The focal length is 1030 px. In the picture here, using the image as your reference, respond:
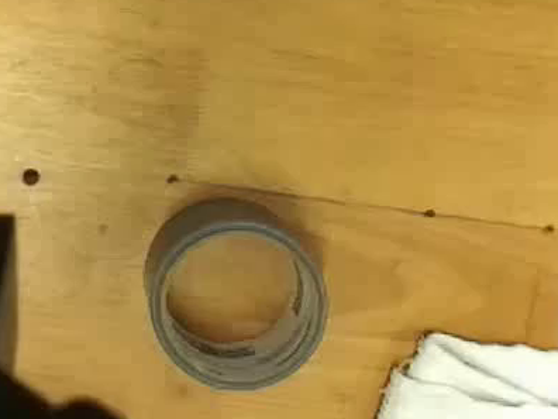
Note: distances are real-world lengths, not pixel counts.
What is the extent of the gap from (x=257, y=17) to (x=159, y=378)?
0.688 feet

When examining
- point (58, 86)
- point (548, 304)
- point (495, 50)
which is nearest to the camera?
point (58, 86)

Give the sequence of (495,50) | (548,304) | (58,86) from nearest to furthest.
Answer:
(58,86)
(495,50)
(548,304)

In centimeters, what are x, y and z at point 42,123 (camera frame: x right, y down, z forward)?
(-12.7, -4.6, 54.6)

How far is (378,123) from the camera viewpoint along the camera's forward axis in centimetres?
58.0

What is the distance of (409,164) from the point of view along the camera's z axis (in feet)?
1.932

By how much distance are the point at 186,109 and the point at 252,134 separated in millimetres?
39

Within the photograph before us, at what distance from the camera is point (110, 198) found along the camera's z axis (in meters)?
0.563

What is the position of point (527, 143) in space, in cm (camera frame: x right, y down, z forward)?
(13.4, -3.8, 59.9)

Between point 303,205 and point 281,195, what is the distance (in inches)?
0.54

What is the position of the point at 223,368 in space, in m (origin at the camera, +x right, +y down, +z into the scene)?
(-0.031, 0.084, 0.560)

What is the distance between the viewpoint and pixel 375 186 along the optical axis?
23.17 inches

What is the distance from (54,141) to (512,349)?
285 mm

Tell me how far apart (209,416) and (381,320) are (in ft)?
0.365

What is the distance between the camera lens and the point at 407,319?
0.611 m

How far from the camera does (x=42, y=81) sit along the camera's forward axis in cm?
54.1

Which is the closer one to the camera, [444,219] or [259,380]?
[259,380]

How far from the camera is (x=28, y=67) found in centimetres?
53.8

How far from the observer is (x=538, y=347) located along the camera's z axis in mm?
630

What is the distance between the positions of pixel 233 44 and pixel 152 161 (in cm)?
7.7

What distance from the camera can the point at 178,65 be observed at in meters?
0.553

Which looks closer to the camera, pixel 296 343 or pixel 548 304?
pixel 296 343
